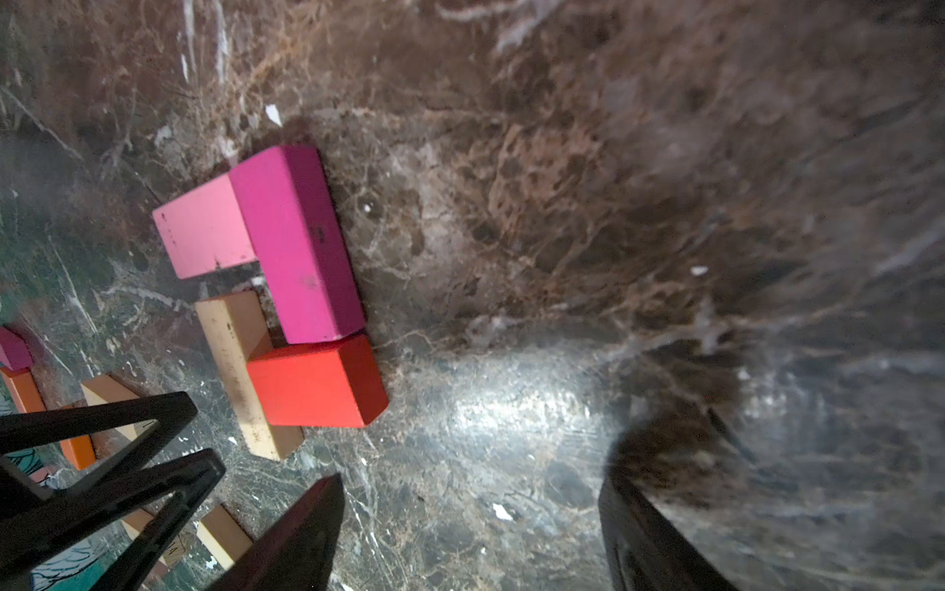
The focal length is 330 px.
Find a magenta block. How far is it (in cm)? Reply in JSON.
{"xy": [280, 185], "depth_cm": 10.4}
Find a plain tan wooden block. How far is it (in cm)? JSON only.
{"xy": [221, 534], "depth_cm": 23.2}
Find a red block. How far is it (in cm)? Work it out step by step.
Pixel: (320, 386)
Opposite edges: (311, 343), (325, 426)
Span in the image = sqrt((325 - 311)^2 + (426 - 343)^2) = 84 px
True span: about 3.2 cm
Depth = focal length * true span / span in the image = 330 * 3.2 / 84 = 12.6 cm
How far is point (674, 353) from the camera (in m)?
0.083
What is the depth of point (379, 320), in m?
0.124
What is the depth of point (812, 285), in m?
0.068
